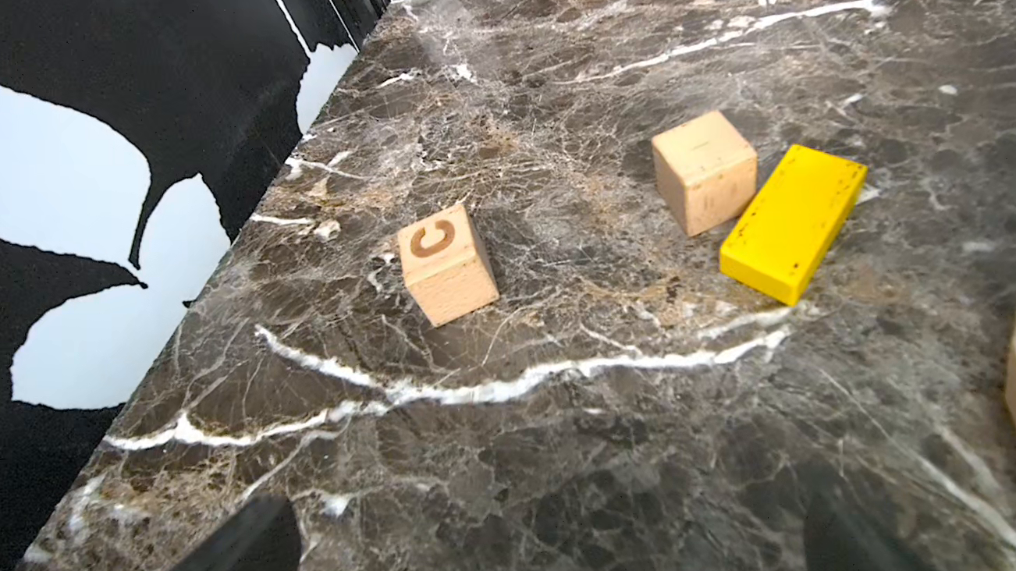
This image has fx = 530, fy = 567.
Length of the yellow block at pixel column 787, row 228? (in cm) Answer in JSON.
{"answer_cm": 5.9}
